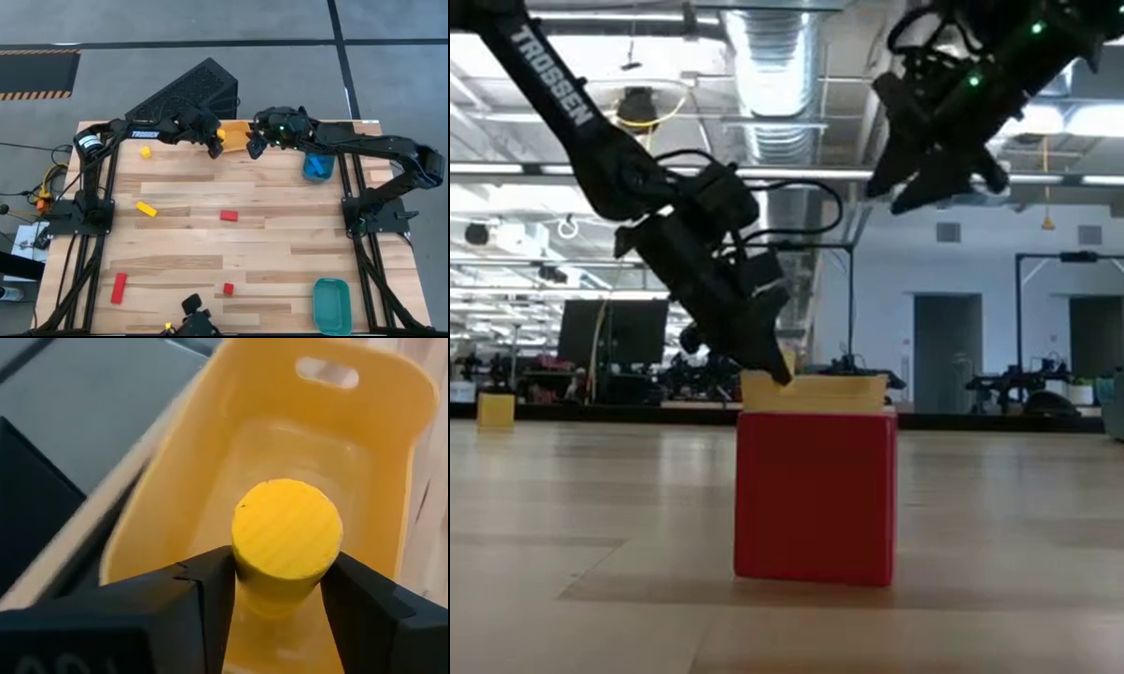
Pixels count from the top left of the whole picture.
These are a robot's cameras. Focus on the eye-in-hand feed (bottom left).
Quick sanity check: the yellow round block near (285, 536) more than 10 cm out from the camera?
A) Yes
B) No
B)

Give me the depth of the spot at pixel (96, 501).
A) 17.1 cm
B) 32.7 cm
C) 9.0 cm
A)

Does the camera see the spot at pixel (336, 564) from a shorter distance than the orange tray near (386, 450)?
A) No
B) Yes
B)

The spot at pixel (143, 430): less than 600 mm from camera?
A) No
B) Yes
A)

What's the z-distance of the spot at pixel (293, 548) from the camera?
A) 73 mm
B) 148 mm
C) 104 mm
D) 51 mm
A)

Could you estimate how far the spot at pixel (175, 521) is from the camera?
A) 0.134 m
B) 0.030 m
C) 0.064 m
A)

